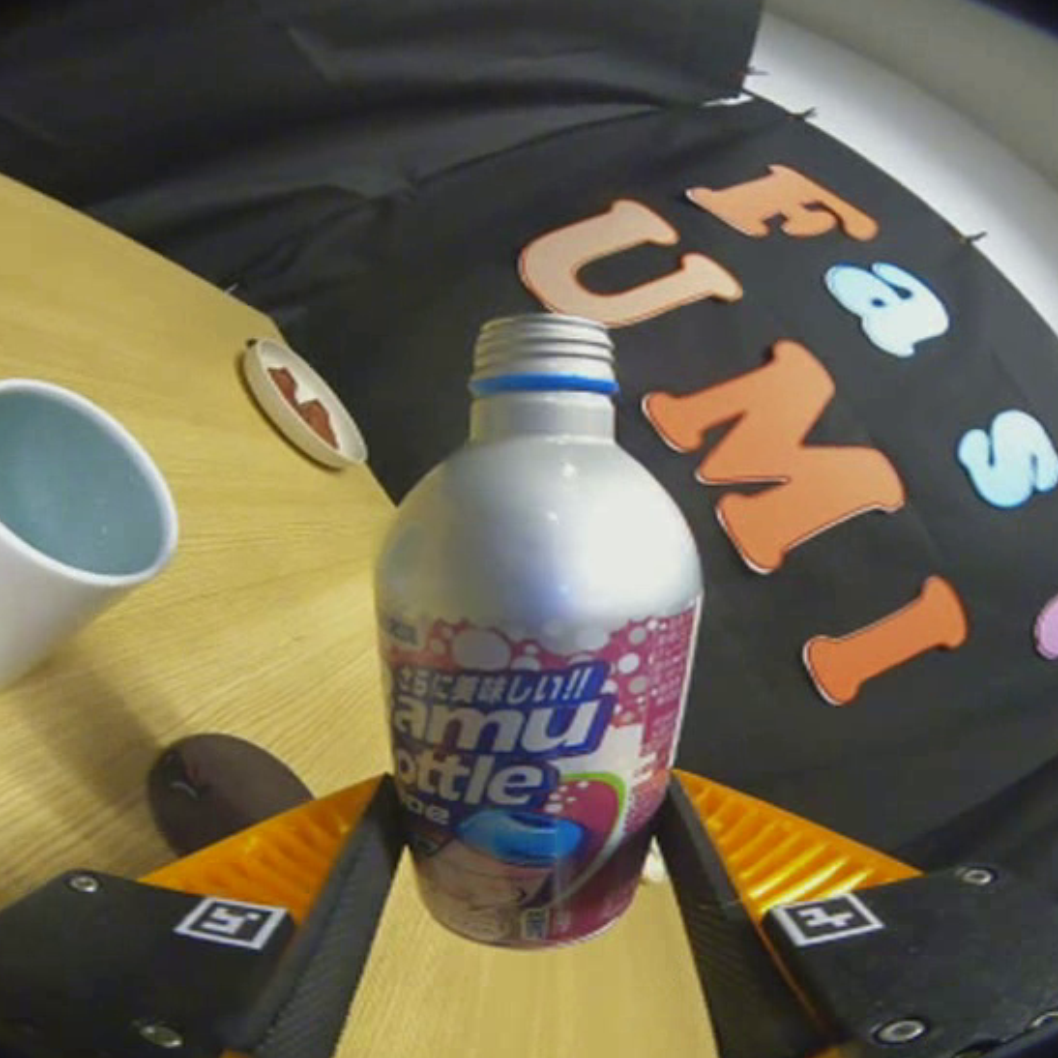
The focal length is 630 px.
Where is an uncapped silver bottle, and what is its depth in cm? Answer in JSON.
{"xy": [538, 654], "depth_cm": 10.3}
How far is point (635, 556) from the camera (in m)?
0.106
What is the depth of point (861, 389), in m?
0.818
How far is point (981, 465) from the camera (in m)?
0.784
